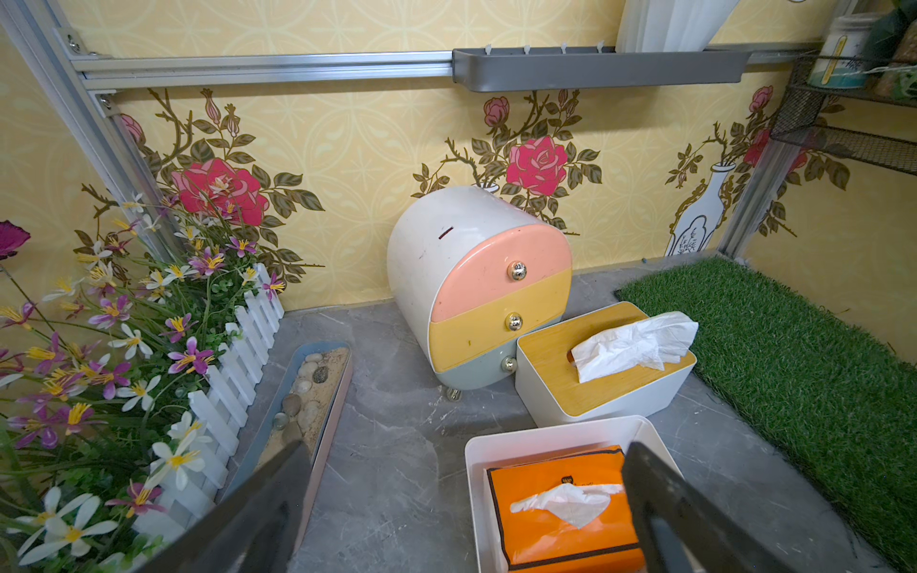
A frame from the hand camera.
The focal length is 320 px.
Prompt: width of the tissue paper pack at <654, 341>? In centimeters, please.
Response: The tissue paper pack at <654, 341>: about 5.5 centimeters.

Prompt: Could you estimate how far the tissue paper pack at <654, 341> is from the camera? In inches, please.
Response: Roughly 14.8 inches from the viewpoint.

